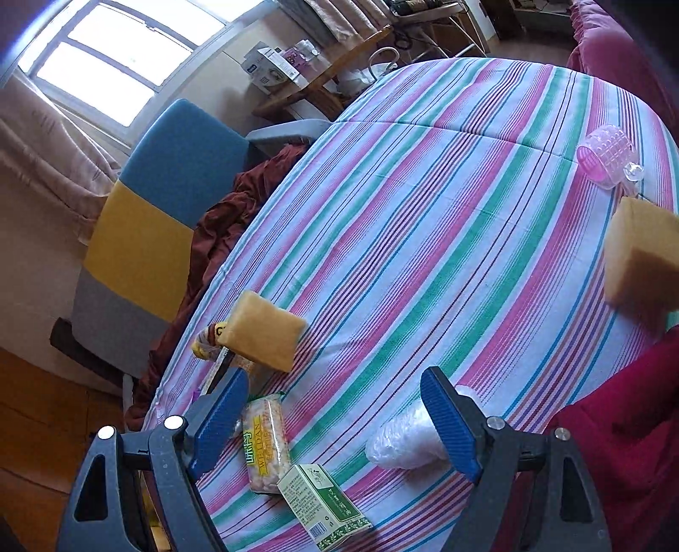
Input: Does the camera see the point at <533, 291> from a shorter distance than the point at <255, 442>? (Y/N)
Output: Y
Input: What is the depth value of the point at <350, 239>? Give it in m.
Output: That's 0.266 m.
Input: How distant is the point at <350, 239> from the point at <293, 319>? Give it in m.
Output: Somewhere around 0.100 m.
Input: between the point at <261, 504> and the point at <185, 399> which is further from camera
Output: My answer is the point at <185, 399>.
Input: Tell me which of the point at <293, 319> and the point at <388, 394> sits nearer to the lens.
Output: The point at <388, 394> is the nearer one.
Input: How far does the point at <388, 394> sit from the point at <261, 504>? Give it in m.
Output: About 0.185 m apart.
